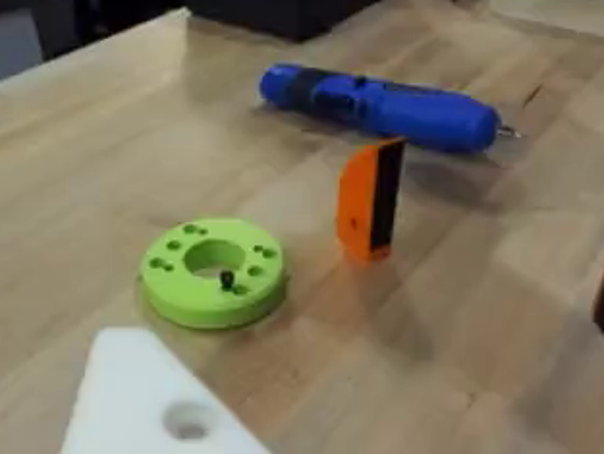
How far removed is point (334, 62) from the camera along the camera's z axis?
0.72 meters

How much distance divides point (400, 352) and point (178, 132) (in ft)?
0.97

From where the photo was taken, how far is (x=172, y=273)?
0.42m

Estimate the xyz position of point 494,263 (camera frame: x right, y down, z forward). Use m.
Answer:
(0.126, 0.024, 0.465)

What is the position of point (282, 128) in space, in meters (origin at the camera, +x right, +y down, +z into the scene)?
(-0.017, -0.084, 0.607)

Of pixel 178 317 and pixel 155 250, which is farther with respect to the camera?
pixel 155 250

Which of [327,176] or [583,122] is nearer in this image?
[327,176]

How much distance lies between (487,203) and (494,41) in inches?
12.72

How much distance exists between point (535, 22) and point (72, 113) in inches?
21.02

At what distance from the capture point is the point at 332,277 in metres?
0.45

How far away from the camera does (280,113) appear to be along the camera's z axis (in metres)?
0.63

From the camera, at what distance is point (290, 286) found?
17.33 inches

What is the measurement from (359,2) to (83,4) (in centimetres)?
216.9

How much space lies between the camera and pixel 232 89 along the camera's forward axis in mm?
668

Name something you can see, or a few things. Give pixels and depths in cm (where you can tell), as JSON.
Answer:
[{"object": "lime-green disc", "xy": [215, 269]}, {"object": "blue screwdriver", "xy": [383, 109], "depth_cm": 57.4}]

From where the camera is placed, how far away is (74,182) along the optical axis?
0.53 meters

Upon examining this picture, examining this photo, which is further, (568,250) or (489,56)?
(489,56)

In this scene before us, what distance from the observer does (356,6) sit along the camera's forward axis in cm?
82.8
